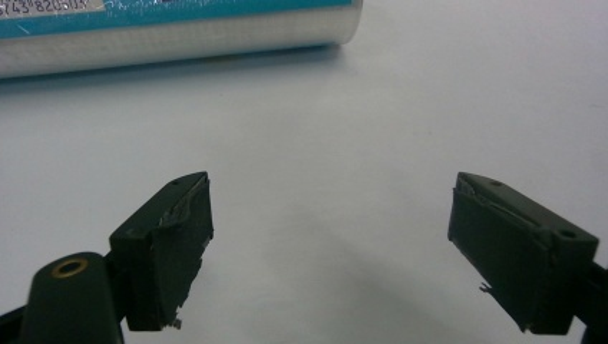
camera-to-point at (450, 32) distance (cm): 21.8
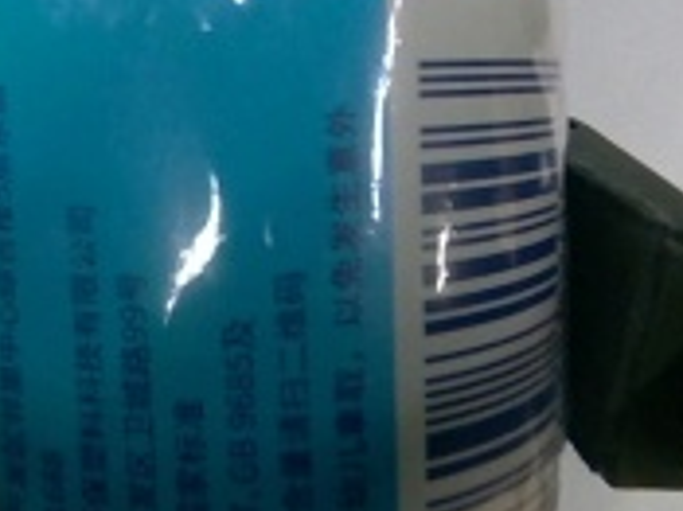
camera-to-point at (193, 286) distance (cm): 6.6
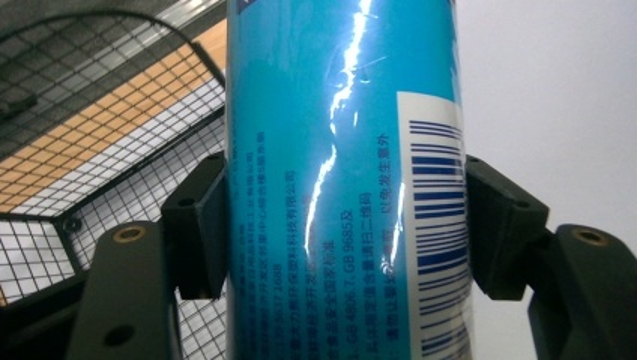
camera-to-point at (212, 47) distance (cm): 33.7
